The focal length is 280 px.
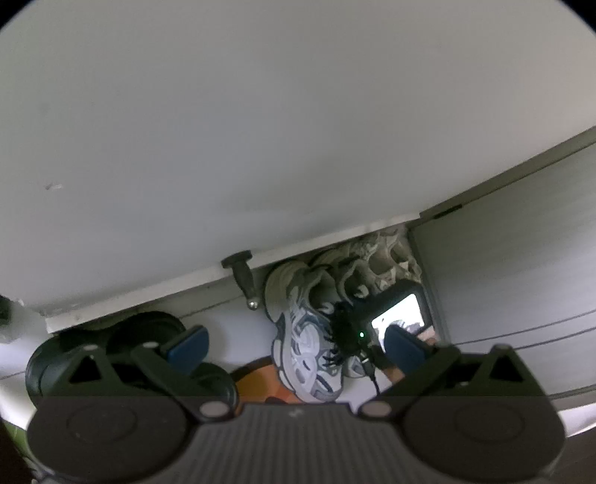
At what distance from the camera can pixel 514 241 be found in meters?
0.600

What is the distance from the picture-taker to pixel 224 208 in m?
0.184

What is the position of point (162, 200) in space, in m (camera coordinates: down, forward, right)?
(-0.033, 0.133, -0.072)

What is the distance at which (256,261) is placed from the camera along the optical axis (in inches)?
15.63

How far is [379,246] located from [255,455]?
0.578 metres

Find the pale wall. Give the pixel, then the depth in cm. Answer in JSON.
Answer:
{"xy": [261, 112], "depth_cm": 9.8}

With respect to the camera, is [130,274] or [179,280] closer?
[130,274]

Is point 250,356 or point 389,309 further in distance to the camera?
point 250,356

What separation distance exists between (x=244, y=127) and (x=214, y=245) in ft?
0.566

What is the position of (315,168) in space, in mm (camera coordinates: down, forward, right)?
(-63, 178, 13)

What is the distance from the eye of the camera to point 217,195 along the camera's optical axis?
6.30 inches

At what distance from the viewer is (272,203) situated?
0.700ft

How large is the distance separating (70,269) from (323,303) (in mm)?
371

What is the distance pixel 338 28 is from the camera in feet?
0.205

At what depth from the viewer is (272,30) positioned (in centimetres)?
5.8

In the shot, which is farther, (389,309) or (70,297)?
(389,309)

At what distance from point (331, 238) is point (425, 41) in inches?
17.11

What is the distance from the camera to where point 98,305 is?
0.261 metres
